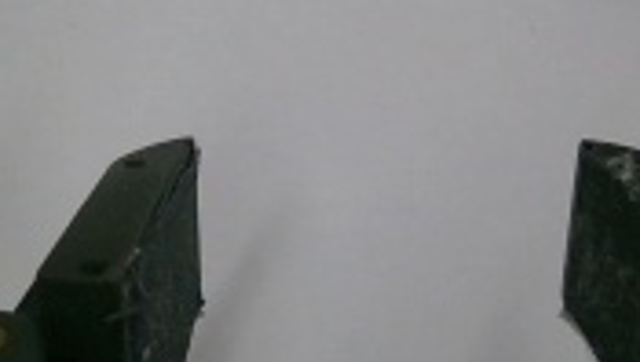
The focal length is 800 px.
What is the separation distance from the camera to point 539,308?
17.9cm

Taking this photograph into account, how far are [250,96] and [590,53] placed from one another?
0.330 feet

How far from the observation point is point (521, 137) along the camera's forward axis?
7.84 inches

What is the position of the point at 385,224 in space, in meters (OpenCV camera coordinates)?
(0.014, 0.010, 0.175)

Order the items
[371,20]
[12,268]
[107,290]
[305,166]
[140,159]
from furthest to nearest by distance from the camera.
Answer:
[371,20] → [305,166] → [12,268] → [140,159] → [107,290]

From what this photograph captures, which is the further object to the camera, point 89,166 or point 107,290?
point 89,166

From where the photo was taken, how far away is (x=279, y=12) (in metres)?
0.19

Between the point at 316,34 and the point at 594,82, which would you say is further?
the point at 594,82

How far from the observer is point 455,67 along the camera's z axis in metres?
0.20

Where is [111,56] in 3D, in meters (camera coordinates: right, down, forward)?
(-0.045, -0.027, 0.172)

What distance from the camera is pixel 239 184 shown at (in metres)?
0.17

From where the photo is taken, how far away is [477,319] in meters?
0.17

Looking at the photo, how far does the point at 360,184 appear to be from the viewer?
0.18 metres

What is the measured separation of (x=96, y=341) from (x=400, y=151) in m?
0.12

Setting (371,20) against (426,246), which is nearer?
(426,246)

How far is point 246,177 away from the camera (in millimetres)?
170

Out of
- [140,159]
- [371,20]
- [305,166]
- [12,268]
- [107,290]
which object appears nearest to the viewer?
[107,290]

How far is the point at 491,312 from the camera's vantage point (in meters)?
0.17

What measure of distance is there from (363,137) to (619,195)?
0.10 metres

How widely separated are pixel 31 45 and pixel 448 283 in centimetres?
10.3

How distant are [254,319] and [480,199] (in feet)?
0.21

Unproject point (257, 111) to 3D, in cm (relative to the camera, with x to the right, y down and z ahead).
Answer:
(-1.4, -1.5, 17.8)
